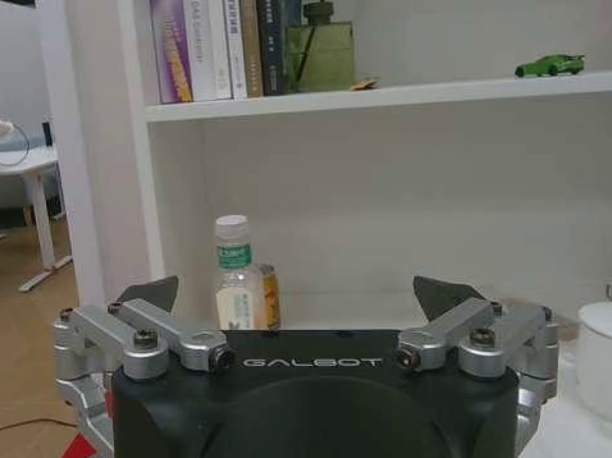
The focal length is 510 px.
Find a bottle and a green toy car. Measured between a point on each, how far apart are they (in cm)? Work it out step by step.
Bottle: at (238, 297), depth ≈ 59.7 cm
Green toy car: at (552, 64), depth ≈ 59.1 cm
Gap in the image plane ≈ 46.2 cm
Depth gap = 59.7 − 59.1 = 0.6 cm
Distance = √(gap in the image plane² + depth gap²) = √(46.2² + 0.6²) = 46.2 cm
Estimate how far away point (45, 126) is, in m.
4.472
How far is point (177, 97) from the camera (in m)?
0.652
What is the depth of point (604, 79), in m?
0.532
